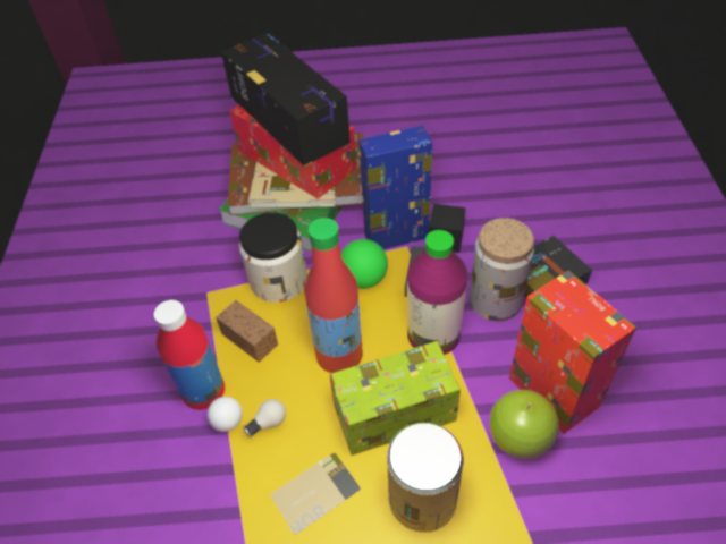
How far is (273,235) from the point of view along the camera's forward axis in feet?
2.83

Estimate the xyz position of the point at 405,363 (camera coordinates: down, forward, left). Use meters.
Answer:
(0.102, 0.765, -0.048)

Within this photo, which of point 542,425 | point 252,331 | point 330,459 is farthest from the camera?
point 252,331

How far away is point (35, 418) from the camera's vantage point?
0.83m

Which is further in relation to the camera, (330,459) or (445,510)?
(330,459)

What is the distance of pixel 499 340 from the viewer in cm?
87.0

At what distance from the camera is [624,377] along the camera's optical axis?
2.717 feet

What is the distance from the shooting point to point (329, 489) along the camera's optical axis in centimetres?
75.3

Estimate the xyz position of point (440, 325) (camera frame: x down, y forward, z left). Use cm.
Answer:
(6.4, 80.7, -9.2)

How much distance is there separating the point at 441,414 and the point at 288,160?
414 millimetres

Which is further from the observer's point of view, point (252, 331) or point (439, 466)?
point (252, 331)

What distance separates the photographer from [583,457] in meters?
0.77

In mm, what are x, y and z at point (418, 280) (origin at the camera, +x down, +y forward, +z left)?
(10, 768, -62)

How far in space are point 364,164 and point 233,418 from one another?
1.144 feet

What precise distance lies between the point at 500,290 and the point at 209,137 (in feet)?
1.95

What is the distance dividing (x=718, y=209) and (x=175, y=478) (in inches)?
32.82

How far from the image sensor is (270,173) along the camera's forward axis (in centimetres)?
100.7

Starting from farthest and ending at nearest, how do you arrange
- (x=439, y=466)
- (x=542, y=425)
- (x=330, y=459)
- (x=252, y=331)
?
(x=252, y=331), (x=330, y=459), (x=542, y=425), (x=439, y=466)

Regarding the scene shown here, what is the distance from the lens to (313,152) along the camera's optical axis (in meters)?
0.89

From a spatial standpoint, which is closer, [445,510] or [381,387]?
[445,510]

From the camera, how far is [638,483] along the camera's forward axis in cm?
74.4

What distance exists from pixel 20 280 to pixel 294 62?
0.49 m

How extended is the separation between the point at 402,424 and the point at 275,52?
1.730 ft
